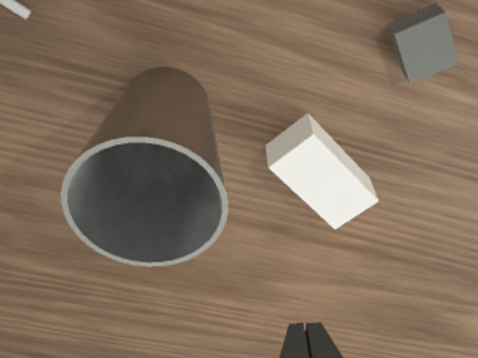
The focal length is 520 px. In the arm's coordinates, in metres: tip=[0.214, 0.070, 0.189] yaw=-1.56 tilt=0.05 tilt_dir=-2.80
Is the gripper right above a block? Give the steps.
Block: at (423, 43)
Going straight down, the gripper lands at: (255, 1)
Error right in the picture ≈ 0.098 m
Error up in the picture ≈ -0.023 m
Picture right, in the arm's axes = (cos(yaw), sin(yaw)) = (cos(-1.56), sin(-1.56)) = (0.011, -1.000)
Picture up, in the arm's axes = (-sin(yaw), cos(yaw)) = (1.000, 0.011)
Move = error right * picture right + error up * picture up = 0.098 * (0.011, -1.000) + (-0.023) * (1.000, 0.011) = (-0.022, -0.098) m
Target = tip + move = (0.214, 0.070) + (-0.022, -0.098) = (0.192, -0.028) m
Distance to move = sqrt((-0.022)^2 + (-0.098)^2) = 0.100 m
Lined up (within 0.02 m)? 0.100 >= 0.02, so no
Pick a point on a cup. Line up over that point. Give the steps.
Cup: at (150, 181)
Going straight down, the gripper lands at: (255, 1)
Error right in the picture ≈ -0.069 m
Error up in the picture ≈ -0.094 m
Picture right, in the arm's axes = (cos(yaw), sin(yaw)) = (cos(-1.56), sin(-1.56)) = (0.011, -1.000)
Picture up, in the arm's axes = (-sin(yaw), cos(yaw)) = (1.000, 0.011)
Move = error right * picture right + error up * picture up = -0.069 * (0.011, -1.000) + (-0.094) * (1.000, 0.011) = (-0.095, 0.068) m
Target = tip + move = (0.214, 0.070) + (-0.095, 0.068) = (0.119, 0.138) m
Distance to move = sqrt((-0.095)^2 + 0.068^2) = 0.117 m
Lined up already (within 0.02 m)? 0.117 >= 0.02, so no
